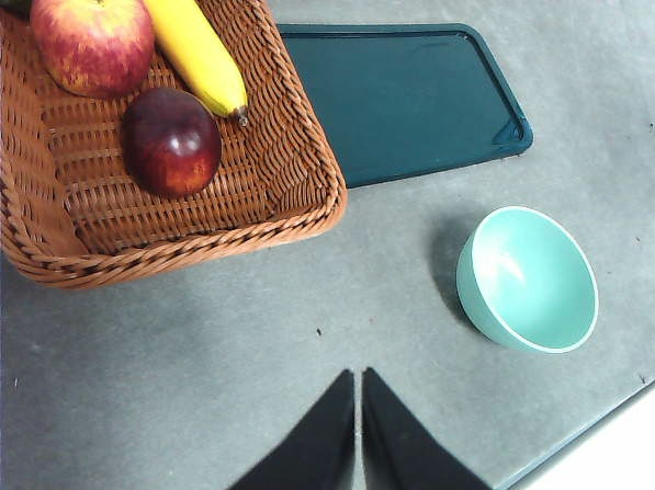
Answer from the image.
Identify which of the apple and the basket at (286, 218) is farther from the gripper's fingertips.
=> the apple
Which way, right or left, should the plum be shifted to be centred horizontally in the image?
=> right
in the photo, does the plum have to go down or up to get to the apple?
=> up
